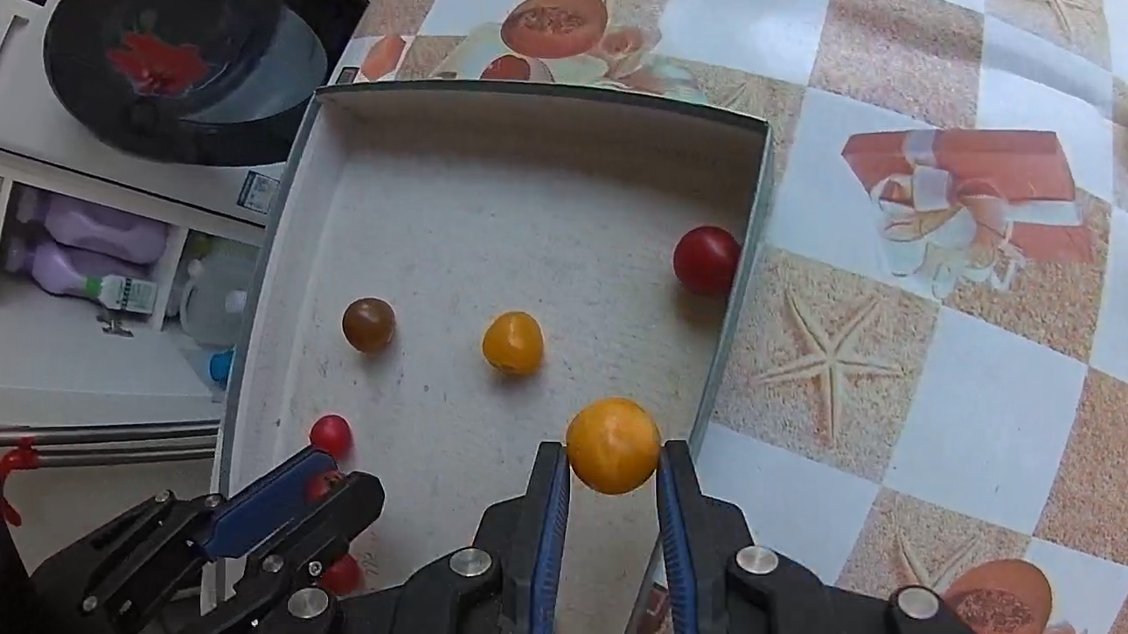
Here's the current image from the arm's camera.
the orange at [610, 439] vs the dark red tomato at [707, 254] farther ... dark red tomato
